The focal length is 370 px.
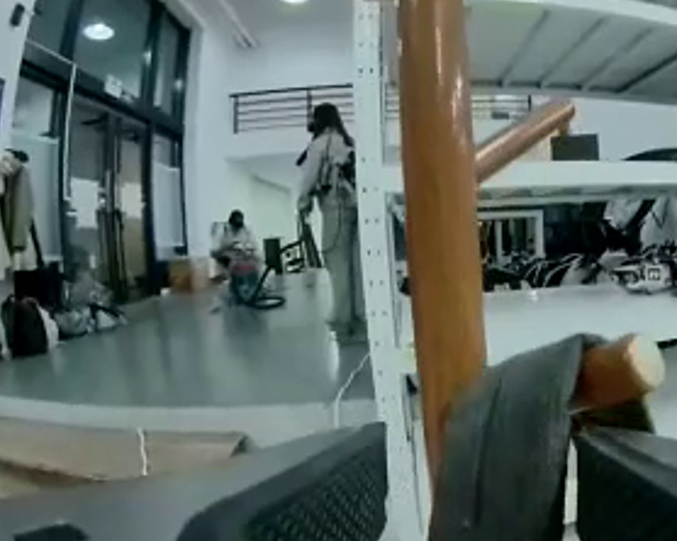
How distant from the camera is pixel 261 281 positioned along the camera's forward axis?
3.855 metres

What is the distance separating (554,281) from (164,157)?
549.0 centimetres

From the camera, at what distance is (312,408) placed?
5.288 feet

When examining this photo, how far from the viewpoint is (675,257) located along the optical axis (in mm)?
885

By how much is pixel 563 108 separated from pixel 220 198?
640.5cm

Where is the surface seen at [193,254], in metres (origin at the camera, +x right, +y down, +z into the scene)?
(-2.184, -0.218, 5.741)

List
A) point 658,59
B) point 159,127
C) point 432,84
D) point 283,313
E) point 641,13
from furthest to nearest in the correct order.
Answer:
point 159,127 > point 283,313 > point 658,59 > point 641,13 > point 432,84

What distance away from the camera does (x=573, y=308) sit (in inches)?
34.51

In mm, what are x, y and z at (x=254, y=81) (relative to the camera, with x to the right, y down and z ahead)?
(-1566, -3125, 6052)

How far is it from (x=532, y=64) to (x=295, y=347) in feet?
6.787

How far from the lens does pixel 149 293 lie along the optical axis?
4964mm

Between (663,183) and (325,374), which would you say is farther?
(325,374)

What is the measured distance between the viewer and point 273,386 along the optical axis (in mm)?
1872

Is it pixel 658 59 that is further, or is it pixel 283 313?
pixel 283 313

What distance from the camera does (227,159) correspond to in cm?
628.6

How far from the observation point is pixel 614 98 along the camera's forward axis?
1.065 metres

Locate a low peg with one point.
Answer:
[622, 374]

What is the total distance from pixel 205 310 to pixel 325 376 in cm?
230.6
